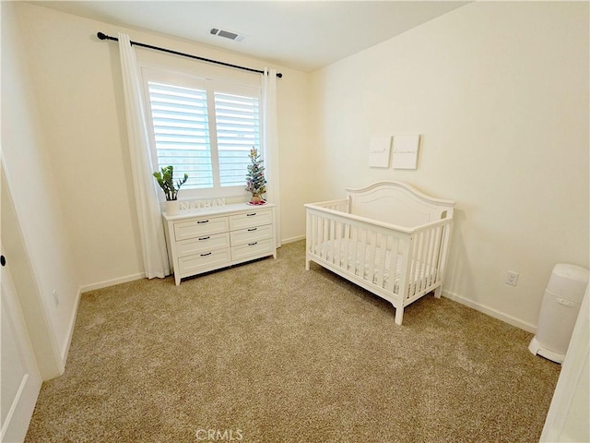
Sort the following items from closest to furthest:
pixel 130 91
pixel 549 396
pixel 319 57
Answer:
pixel 549 396, pixel 130 91, pixel 319 57

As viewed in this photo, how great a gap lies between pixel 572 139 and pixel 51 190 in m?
3.86

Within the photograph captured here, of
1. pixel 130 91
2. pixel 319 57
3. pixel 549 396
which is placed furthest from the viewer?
pixel 319 57

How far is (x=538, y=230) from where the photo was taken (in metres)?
1.79

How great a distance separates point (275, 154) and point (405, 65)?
5.70 feet

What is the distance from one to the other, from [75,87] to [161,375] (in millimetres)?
2492

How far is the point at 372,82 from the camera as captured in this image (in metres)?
2.74

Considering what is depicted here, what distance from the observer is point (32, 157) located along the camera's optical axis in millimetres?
1758

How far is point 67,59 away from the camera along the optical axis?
2.12 metres

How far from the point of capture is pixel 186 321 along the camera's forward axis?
204cm

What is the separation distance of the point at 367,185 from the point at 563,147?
1606 millimetres

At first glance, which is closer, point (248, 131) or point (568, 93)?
point (568, 93)

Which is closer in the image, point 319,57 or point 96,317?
point 96,317

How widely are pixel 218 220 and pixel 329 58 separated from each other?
238 centimetres

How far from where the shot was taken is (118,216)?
2.54 meters

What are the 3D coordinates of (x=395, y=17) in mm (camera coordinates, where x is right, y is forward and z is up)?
(868, 2121, 1749)

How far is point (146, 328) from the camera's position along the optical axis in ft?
6.44

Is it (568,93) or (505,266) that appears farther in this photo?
(505,266)

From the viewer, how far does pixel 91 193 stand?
7.81ft

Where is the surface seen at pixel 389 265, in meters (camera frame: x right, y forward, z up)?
(0.82, 2.15, -0.38)

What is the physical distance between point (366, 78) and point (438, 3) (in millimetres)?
935

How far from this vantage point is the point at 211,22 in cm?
222

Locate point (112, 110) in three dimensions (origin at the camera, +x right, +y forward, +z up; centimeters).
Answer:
(-175, 235, 106)
